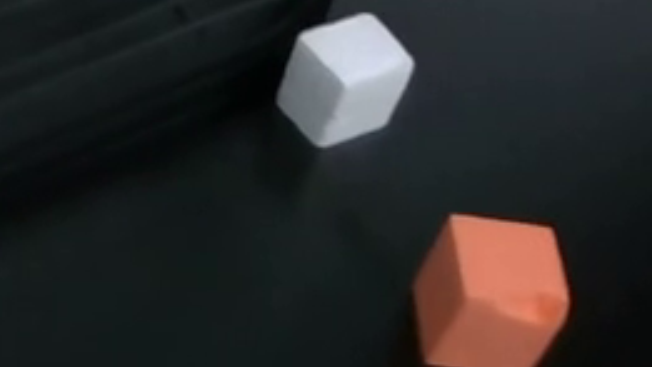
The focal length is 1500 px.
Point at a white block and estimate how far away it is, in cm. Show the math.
Position in the image: (348, 71)
Edge pixels: (298, 124), (390, 33)
Apparent size = sqrt((390 - 298)^2 + (124 - 33)^2) = 129 px
Physical size: about 4.7 cm
Distance = focal length * physical size / apparent size = 1500 * 4.7 / 129 = 54.7 cm
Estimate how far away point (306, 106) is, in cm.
54.5
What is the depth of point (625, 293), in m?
0.538
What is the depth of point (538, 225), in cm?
50.3
